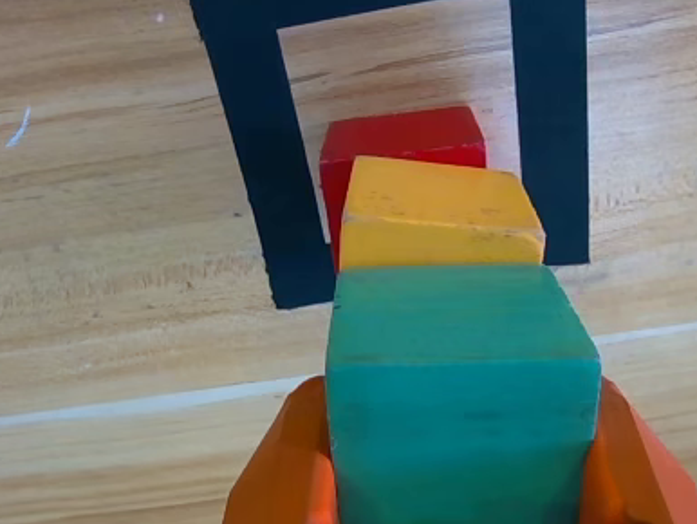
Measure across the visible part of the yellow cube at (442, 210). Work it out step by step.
Physical size ~ 3.9 cm
Edges: (344, 213), (534, 208)
Apparent size = sqrt((534 - 344)**2 + (213 - 208)**2) = 190 px
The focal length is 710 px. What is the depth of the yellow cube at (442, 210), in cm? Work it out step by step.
Depth = focal length * physical size / apparent size = 710 * 3.9 / 190 = 14.6 cm
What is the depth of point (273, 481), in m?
0.108
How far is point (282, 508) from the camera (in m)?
0.102
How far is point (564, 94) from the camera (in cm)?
19.8
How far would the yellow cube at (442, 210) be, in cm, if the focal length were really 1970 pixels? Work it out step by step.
Depth = focal length * physical size / apparent size = 1970 * 3.9 / 190 = 40.4 cm
